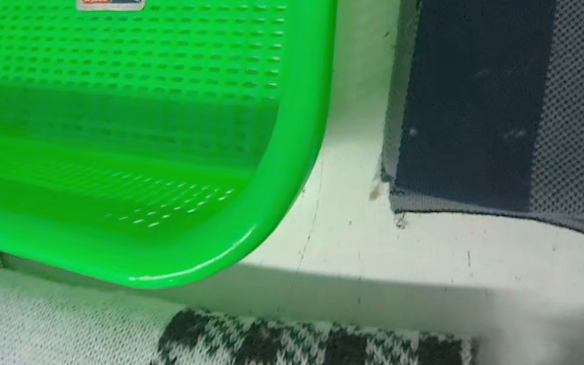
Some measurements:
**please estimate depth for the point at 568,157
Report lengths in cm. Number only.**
20

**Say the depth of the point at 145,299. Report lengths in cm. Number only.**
27

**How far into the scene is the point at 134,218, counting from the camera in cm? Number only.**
20

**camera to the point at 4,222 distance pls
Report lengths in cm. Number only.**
19

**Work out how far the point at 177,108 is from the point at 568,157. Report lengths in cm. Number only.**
19

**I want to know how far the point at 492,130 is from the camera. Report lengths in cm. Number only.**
20

